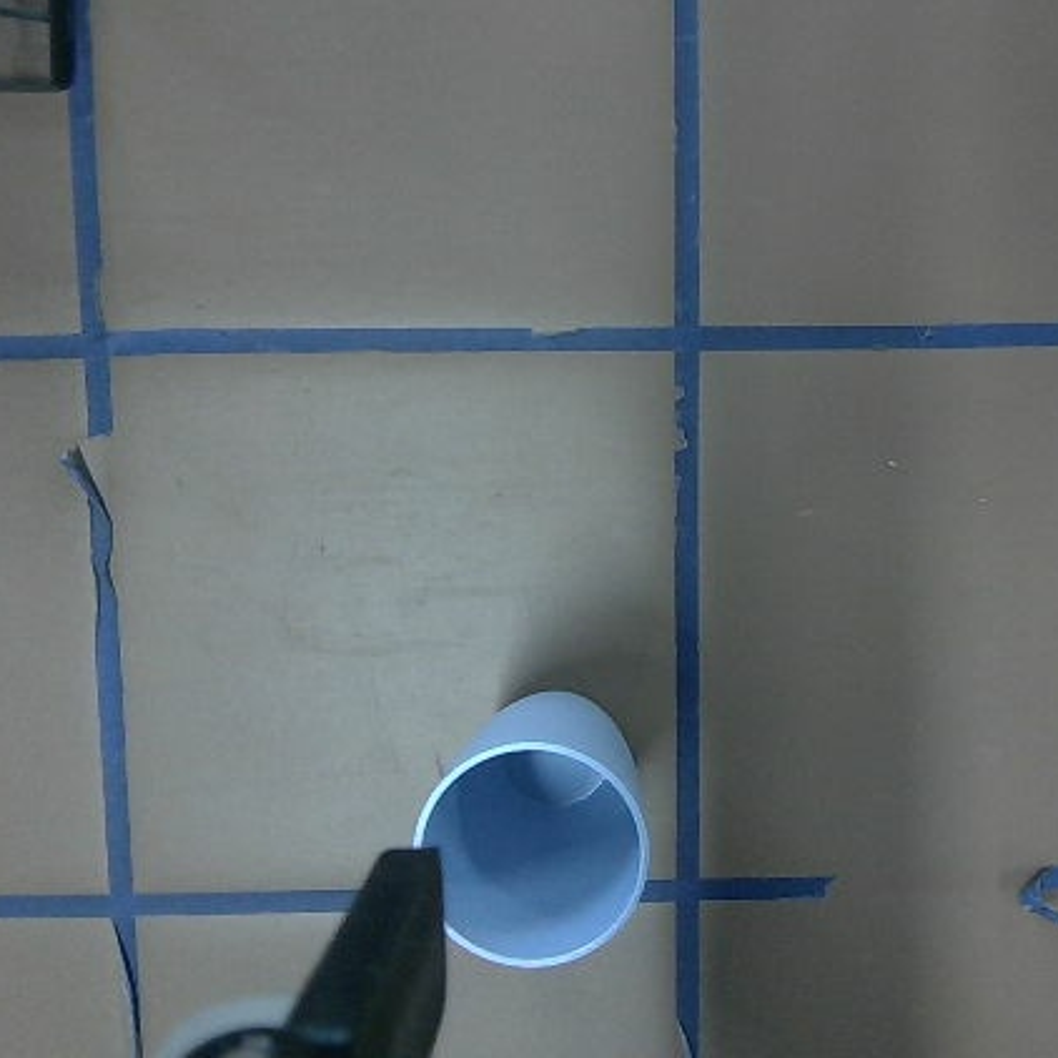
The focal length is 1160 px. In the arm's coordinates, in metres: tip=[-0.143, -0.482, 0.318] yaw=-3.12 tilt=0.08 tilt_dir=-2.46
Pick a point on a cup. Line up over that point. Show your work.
Cup: pixel (532, 821)
Going straight down, the gripper lands at: (686, 546)
Offset right in the picture ≈ -0.067 m
Offset up in the picture ≈ -0.112 m
Picture right, in the arm's axes = (cos(yaw), sin(yaw)) = (cos(-3.12), sin(-3.12)) = (-1.000, -0.022)
Picture up, in the arm's axes = (-sin(yaw), cos(yaw)) = (0.022, -1.000)
Move = offset right × picture right + offset up × picture up = -0.067 × (-1.000, -0.022) + (-0.112) × (0.022, -1.000) = (0.065, 0.113) m
Target = tip + move = (-0.143, -0.482) + (0.065, 0.113) = (-0.078, -0.369) m
Length of the move = √(0.065² + 0.113²) = 0.130 m
Lined up before moving (within 0.02 m)? 0.130 ≥ 0.02, so no
